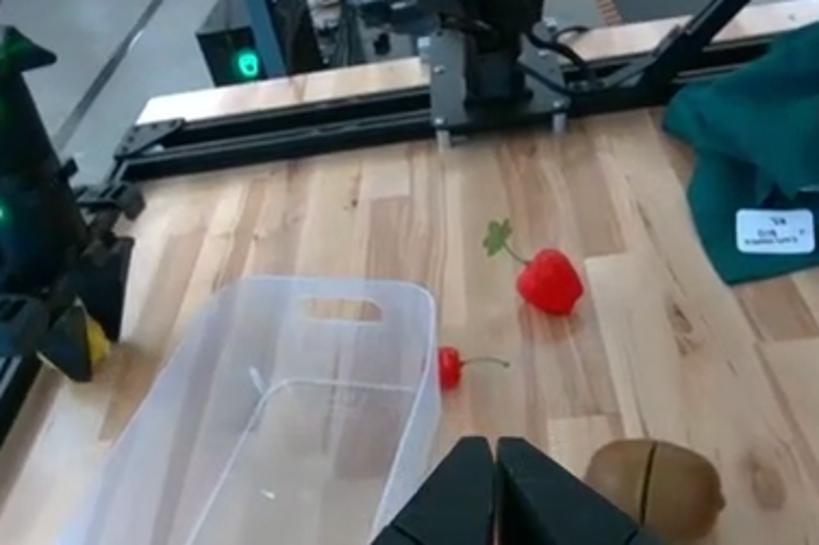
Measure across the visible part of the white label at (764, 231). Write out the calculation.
Actual size ≈ 5.1 cm
Endpoints: (737, 231), (813, 231)
Size in the image = 813 - 737 = 76 px
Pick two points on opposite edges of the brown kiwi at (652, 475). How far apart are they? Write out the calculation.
Actual size ≈ 6.1 cm
Endpoints: (609, 444), (714, 521)
Size in the image = √((714 - 609)² + (521 - 444)²) = 130 px
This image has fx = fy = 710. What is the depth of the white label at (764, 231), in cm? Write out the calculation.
Distance from the camera = focal length × actual size / size in the image = 710 × 5.1 / 76 = 47.6 cm
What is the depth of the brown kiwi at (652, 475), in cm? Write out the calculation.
Distance from the camera = focal length × actual size / size in the image = 710 × 6.1 / 130 = 33.3 cm
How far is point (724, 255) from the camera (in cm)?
49.8
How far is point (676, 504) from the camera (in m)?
0.333
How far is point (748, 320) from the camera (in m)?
0.456
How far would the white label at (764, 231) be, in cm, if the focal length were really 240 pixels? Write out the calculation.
Distance from the camera = focal length × actual size / size in the image = 240 × 5.1 / 76 = 16.1 cm
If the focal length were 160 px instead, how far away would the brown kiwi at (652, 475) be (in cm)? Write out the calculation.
Distance from the camera = focal length × actual size / size in the image = 160 × 6.1 / 130 = 7.5 cm
